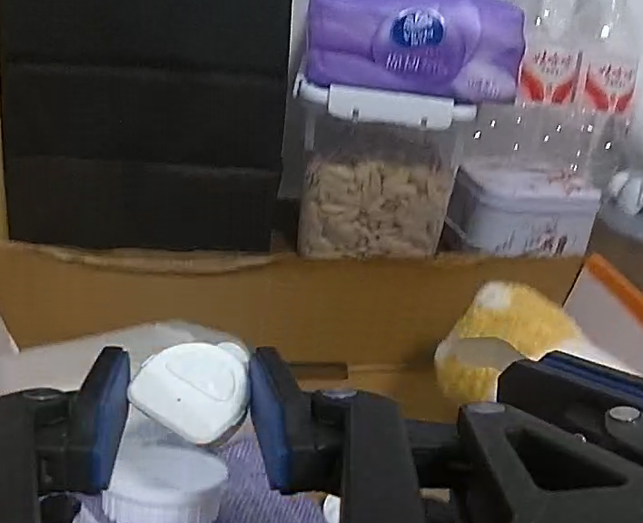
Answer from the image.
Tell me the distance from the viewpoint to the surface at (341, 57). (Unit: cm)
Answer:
About 40.2 cm.
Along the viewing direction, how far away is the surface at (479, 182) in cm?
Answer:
It's 47.7 cm away.
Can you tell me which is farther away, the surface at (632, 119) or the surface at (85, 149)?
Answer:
I'd go with the surface at (632, 119).
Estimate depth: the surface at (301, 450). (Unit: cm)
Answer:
Depth: 10.5 cm.
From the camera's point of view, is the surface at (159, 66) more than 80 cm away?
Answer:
no
